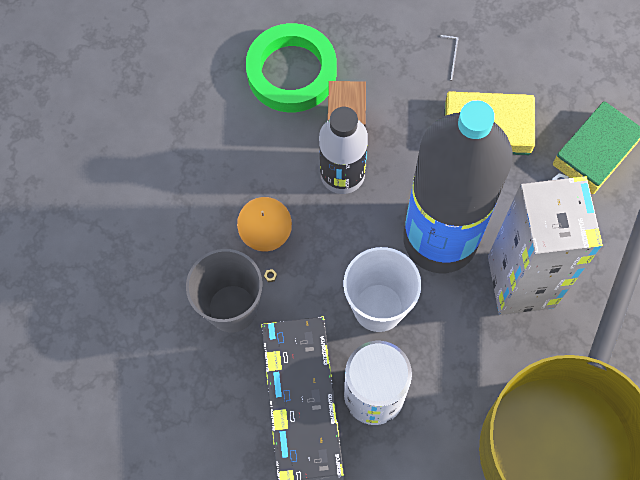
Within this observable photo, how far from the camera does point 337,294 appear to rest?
1128mm

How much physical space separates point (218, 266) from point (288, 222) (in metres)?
0.10

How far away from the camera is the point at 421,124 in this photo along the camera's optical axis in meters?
1.20

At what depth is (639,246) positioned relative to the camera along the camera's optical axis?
1018 millimetres

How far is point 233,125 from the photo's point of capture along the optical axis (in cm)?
120.3

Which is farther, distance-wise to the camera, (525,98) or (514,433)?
(525,98)

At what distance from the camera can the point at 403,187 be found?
117.2 cm

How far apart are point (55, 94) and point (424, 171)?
0.53 m

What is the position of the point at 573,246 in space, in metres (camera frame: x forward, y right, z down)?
(0.917, 0.236, 0.006)

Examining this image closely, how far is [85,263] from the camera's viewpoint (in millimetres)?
1145

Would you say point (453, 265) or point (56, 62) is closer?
point (453, 265)

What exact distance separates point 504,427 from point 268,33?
551mm

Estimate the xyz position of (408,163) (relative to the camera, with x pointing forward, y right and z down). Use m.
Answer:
(1.182, 0.106, -0.092)

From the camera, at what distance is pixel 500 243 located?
1.06 m

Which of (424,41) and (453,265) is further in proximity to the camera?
(424,41)

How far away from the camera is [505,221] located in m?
1.02

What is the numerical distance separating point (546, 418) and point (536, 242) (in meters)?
0.25

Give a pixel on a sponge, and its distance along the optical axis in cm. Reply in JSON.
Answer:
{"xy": [598, 146], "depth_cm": 115.3}
